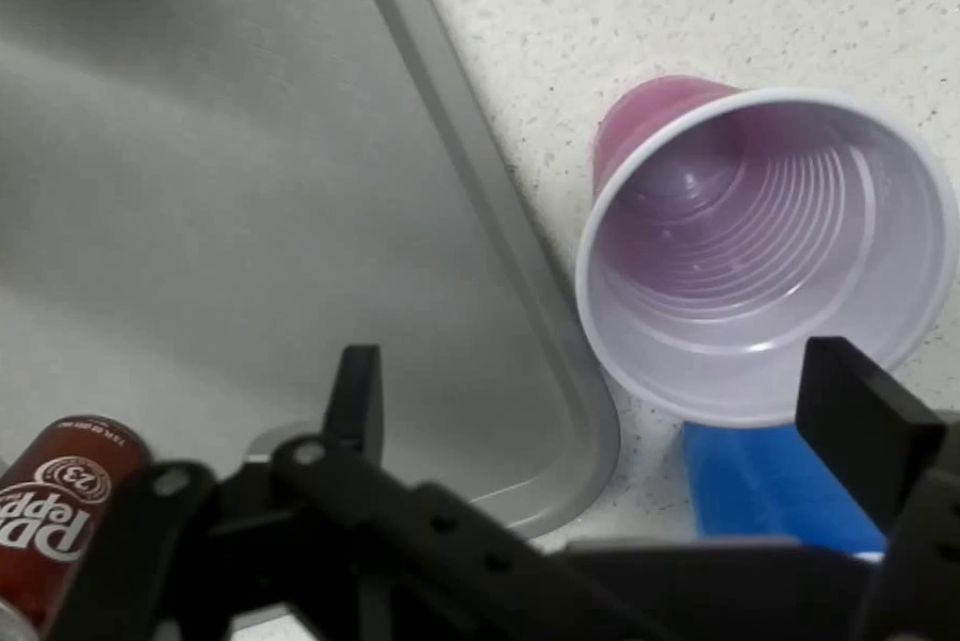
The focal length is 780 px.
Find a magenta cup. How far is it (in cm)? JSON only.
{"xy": [771, 238], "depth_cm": 26.5}
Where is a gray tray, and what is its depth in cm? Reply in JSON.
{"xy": [146, 188], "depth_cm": 31.7}
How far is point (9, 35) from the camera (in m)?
0.295
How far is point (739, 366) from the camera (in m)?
0.229
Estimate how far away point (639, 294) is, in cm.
25.6
